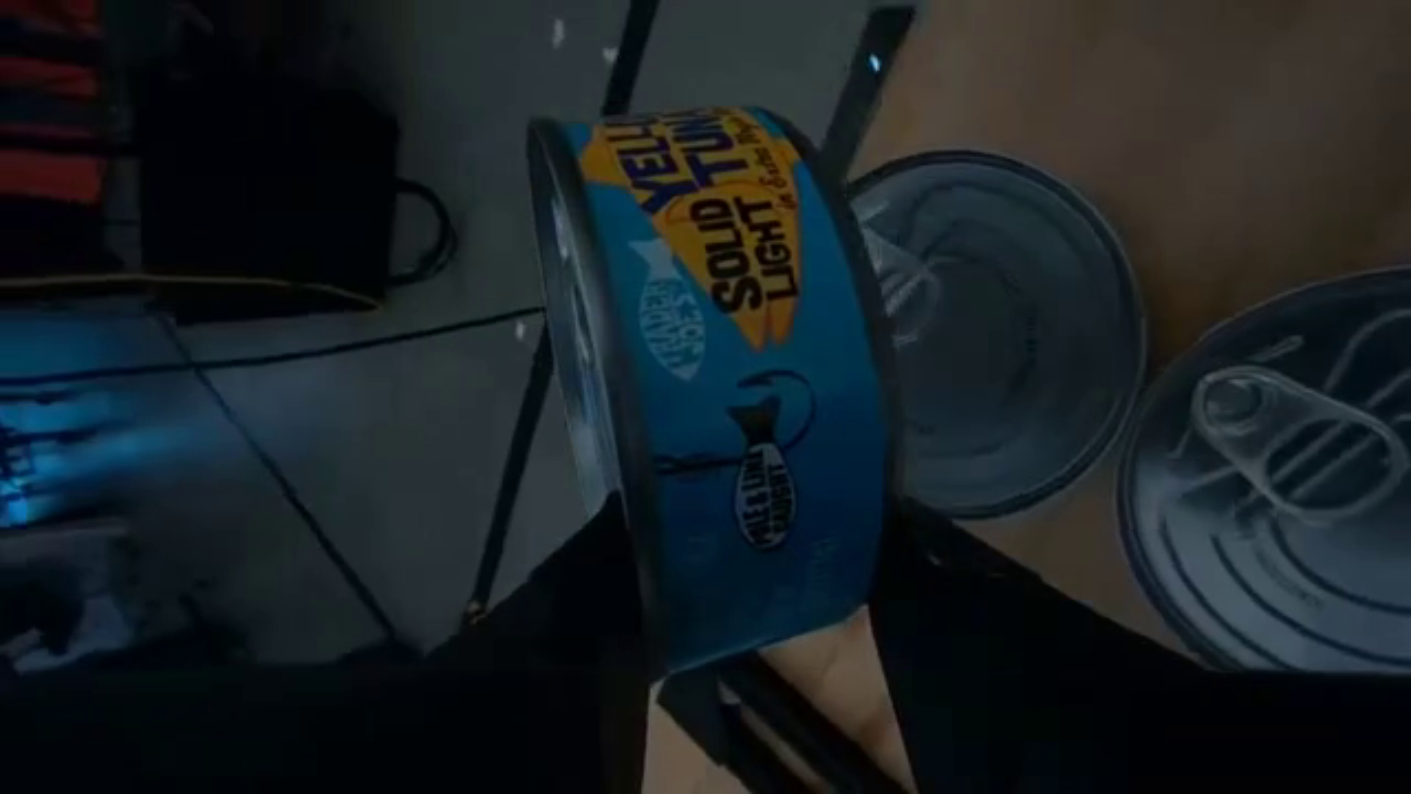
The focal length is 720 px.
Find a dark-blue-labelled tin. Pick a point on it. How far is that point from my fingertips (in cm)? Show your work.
Where the fingertips would meet: pixel (776, 528), depth ~ 11.0 cm
Dark-blue-labelled tin: pixel (722, 338), depth ~ 8.5 cm
Ahead = object depth - fingertip depth = 8.5 - 11.0 = -2.5 cm
Right of the fingertips ~ -0.9 cm
Down from the fingertips ~ -2.7 cm
Straight-line distance = sqrt(ahead**2 + right**2 + down**2) = sqrt((-2.5)**2 + (-0.9)**2 + (-2.7)**2) = 3.8 cm
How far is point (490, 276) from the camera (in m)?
2.076
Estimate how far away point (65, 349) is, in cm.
329.1
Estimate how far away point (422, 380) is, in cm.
230.6
